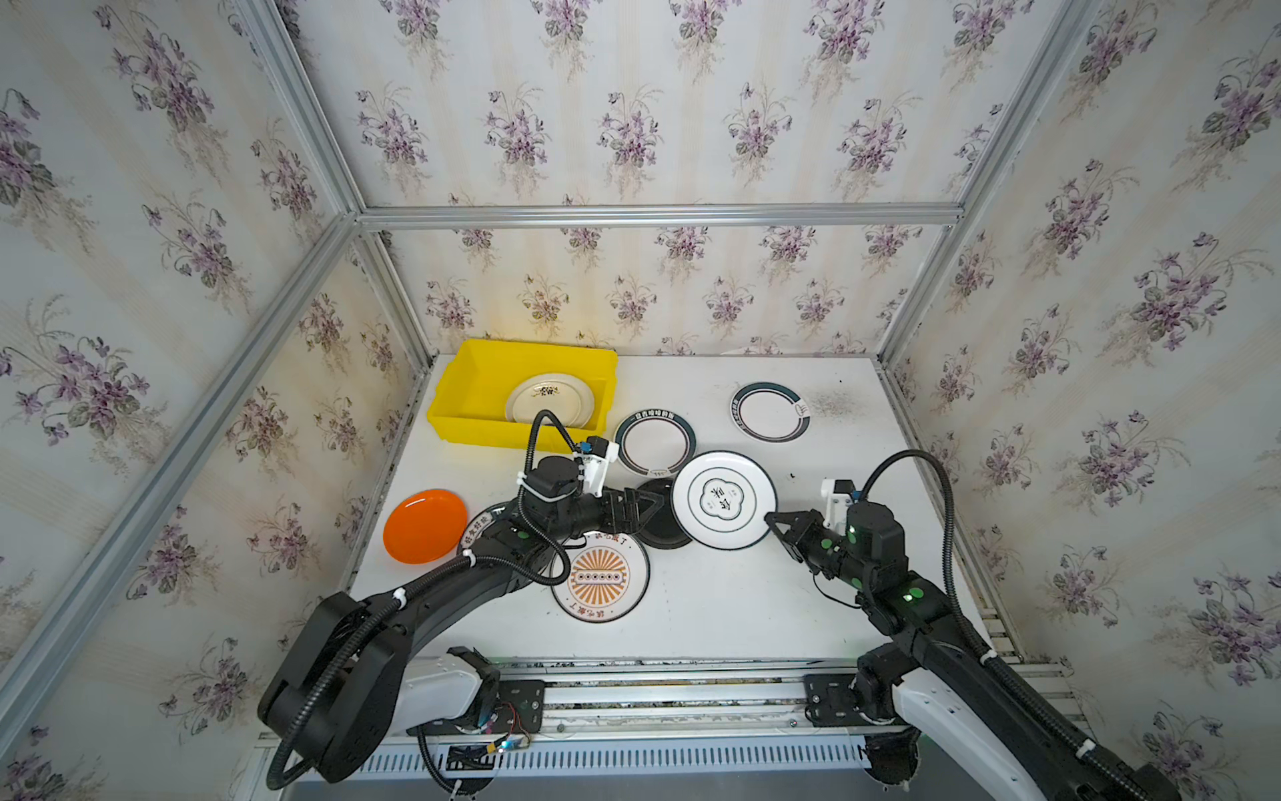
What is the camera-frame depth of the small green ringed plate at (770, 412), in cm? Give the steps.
Opposite edges: (729, 412), (810, 412)
True size: about 18.7 cm
Size in pixels = 810 - 729 = 81 px
Focal length: about 490 px
Distance from the camera = focal length * true size / size in pixels = 490 * 18.7 / 81 = 113.1 cm
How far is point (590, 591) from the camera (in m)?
0.851
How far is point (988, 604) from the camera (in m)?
0.872
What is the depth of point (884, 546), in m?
0.601
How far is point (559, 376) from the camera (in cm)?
114.6
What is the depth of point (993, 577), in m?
0.932
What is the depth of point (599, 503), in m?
0.734
